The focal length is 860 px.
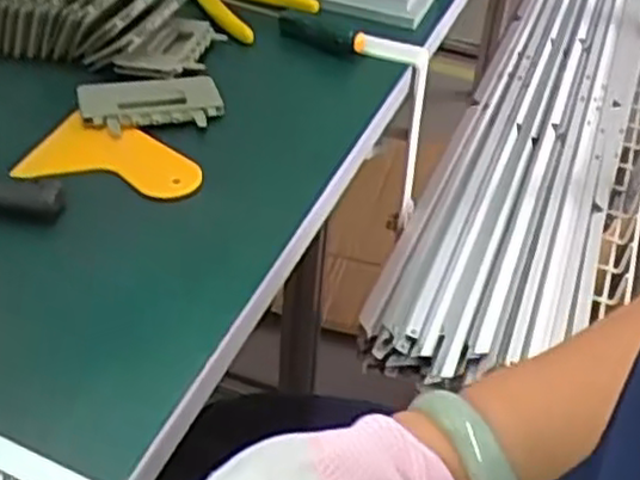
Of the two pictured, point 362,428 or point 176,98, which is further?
point 176,98

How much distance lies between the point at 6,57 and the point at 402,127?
292 millimetres

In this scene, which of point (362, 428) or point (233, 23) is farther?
point (233, 23)

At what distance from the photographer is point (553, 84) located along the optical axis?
88.8cm

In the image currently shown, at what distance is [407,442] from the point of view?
0.959ft

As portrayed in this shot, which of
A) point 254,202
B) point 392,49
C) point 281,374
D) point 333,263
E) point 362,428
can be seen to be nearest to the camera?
point 362,428

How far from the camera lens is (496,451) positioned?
0.291m

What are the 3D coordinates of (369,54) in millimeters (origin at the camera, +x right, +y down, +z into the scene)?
(35, -131, 606)

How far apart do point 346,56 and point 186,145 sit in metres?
0.148

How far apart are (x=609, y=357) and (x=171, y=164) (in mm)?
277

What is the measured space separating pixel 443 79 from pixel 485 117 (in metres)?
1.104

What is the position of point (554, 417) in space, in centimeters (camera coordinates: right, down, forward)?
(8.1, 6.1, 29.3)

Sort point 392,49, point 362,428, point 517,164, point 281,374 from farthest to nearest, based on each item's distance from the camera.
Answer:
point 281,374 → point 517,164 → point 392,49 → point 362,428

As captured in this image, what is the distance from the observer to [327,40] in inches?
23.79

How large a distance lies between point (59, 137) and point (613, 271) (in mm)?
476

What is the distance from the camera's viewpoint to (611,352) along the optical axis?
313 mm

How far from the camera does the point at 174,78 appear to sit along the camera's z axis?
1.819 ft

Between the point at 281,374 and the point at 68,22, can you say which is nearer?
the point at 68,22

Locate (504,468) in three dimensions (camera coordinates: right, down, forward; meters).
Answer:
(0.063, 0.078, 0.290)

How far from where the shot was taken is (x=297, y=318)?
1137mm

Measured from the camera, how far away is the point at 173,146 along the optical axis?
51.2 cm

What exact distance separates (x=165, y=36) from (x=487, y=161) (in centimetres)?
35.7

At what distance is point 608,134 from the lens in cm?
86.3
